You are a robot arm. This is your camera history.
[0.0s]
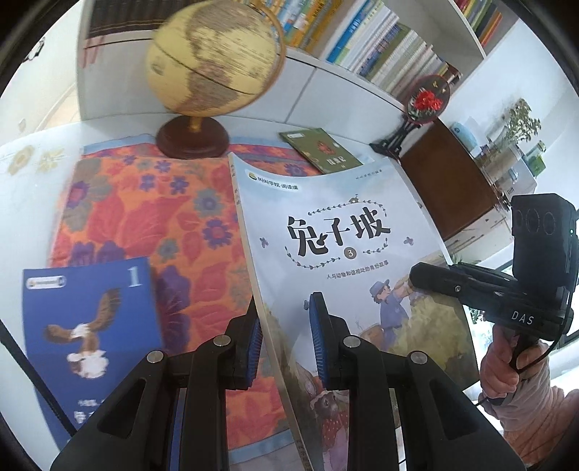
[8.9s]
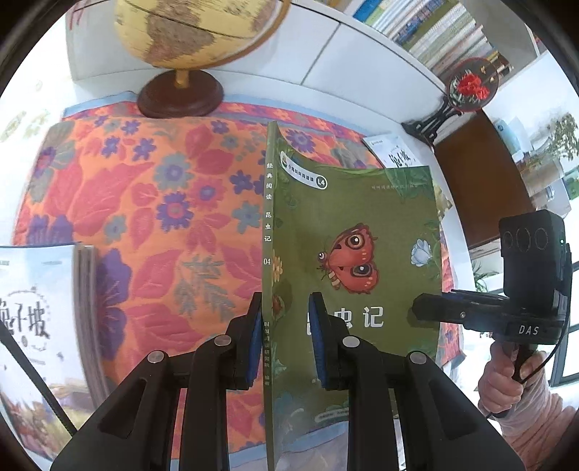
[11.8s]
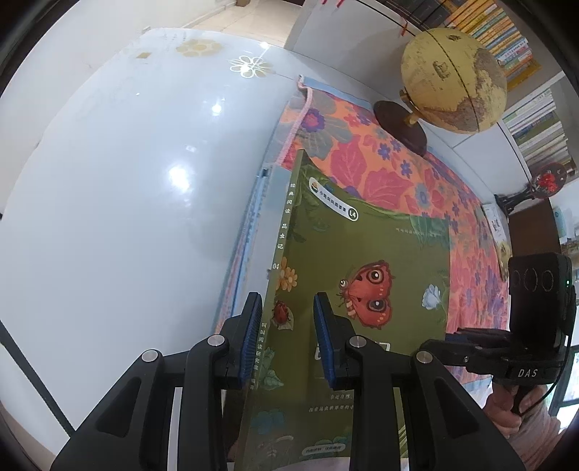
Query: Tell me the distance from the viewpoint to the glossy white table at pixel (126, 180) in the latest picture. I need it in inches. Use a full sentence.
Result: The distance between the camera and the glossy white table at pixel (126, 180) in the latest picture comes out to 7.0 inches.
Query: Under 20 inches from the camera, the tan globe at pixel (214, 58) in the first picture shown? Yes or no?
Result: yes
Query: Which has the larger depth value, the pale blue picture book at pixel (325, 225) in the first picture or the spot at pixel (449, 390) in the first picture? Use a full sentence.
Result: As for the pale blue picture book at pixel (325, 225) in the first picture and the spot at pixel (449, 390) in the first picture, the farther away is the pale blue picture book at pixel (325, 225) in the first picture.
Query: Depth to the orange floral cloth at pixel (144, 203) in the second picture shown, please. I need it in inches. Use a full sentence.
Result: The distance between the lens and the orange floral cloth at pixel (144, 203) in the second picture shown is 7.7 inches.
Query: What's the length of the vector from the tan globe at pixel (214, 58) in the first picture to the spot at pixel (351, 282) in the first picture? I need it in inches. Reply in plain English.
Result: Straight-line distance, the tan globe at pixel (214, 58) in the first picture to the spot at pixel (351, 282) in the first picture: 10.3 inches.
